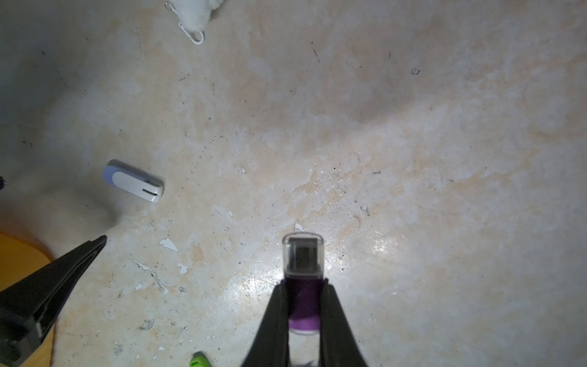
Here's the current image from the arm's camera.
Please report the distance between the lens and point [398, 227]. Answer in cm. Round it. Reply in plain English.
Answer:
Measured from the camera, point [398, 227] is 20 cm away.
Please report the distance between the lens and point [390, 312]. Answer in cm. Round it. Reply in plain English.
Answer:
Measured from the camera, point [390, 312] is 21 cm away.
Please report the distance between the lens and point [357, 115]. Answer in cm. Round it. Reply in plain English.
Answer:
Measured from the camera, point [357, 115] is 19 cm away.
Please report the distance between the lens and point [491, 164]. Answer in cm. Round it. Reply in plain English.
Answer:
Measured from the camera, point [491, 164] is 18 cm away.
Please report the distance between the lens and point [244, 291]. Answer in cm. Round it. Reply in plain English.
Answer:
Measured from the camera, point [244, 291] is 22 cm away.
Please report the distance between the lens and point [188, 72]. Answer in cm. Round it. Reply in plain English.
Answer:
Measured from the camera, point [188, 72] is 19 cm away.
